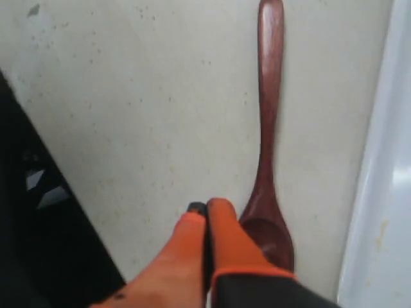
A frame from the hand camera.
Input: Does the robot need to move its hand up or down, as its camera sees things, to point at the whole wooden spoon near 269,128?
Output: up
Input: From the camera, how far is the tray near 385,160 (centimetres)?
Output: 18.5 cm
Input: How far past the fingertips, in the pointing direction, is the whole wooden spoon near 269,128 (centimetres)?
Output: 8.5 cm
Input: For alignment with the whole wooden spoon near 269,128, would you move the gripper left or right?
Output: right
